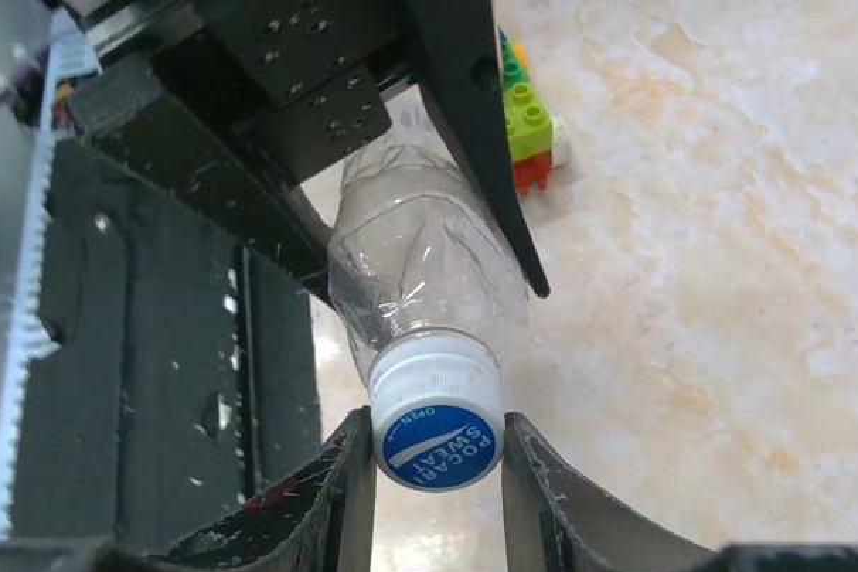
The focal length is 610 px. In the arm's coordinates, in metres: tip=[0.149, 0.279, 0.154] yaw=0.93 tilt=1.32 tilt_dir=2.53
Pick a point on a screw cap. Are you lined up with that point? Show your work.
Screw cap: pixel (436, 436)
Where the gripper would land if lowered vertically: (442, 428)
Offset right in the image ~ 0.001 m
Offset up in the image ~ -0.008 m
Image right, in the arm's axes = (cos(yaw), sin(yaw)) = (cos(0.93), sin(0.93)) = (0.598, 0.802)
Image up, in the arm's axes = (-sin(yaw), cos(yaw)) = (-0.802, 0.598)
Move = offset right * image right + offset up * image up = 0.001 * (0.598, 0.802) + (-0.008) * (-0.802, 0.598) = (0.007, -0.004) m
Goal = tip + move = (0.149, 0.279) + (0.007, -0.004) = (0.156, 0.275) m
Length of the move = sqrt(0.007**2 + (-0.004)**2) = 0.008 m
Lined up (within 0.02 m)? 0.008 < 0.02, so yes
